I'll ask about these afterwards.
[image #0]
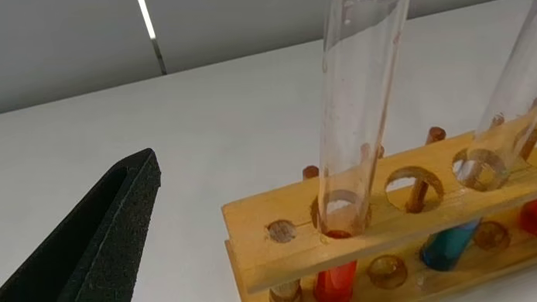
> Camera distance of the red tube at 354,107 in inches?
4.9
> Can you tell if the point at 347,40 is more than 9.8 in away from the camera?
nope
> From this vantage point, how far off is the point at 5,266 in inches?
11.2
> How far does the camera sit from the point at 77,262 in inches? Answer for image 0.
3.6
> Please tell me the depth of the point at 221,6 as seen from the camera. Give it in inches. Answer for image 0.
14.2
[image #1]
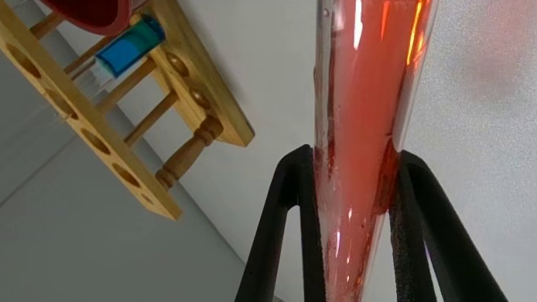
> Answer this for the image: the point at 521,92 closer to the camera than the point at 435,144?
yep
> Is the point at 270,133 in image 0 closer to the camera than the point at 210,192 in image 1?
yep
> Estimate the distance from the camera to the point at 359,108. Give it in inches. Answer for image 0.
4.9
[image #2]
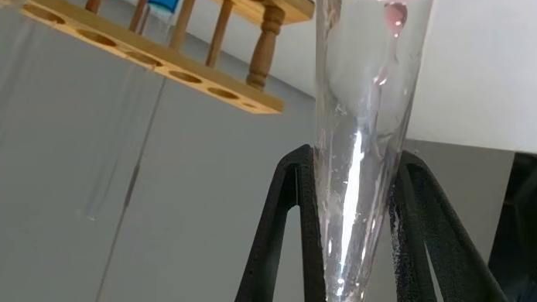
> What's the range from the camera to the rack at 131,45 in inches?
11.6
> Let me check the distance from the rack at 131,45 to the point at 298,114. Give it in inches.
15.9
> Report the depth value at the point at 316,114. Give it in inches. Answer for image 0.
13.3
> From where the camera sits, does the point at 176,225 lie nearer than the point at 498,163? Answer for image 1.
nope
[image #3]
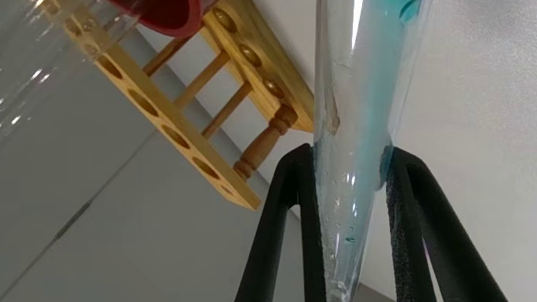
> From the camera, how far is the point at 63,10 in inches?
7.1
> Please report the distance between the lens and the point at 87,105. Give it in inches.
19.6
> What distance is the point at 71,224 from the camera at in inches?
20.1
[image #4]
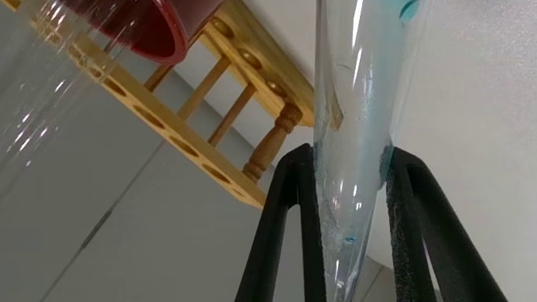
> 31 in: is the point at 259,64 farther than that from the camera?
nope
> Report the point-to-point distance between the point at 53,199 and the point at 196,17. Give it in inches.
15.9
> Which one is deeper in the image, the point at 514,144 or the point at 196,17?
point at 514,144
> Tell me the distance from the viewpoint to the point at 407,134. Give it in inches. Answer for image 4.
12.6
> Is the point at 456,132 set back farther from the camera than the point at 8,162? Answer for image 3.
nope
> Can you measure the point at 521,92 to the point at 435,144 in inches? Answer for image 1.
2.4
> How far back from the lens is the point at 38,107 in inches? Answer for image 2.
19.4
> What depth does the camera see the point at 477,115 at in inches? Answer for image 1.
8.5
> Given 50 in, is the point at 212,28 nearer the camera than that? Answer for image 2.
yep
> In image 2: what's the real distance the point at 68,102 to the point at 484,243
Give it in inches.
33.1
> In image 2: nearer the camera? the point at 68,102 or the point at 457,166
point at 68,102
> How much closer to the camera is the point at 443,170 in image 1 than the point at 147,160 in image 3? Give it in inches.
11.3
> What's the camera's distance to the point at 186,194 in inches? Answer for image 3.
22.7
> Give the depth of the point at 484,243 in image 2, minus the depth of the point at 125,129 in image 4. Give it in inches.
18.4
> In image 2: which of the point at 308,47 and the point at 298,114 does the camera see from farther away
point at 298,114
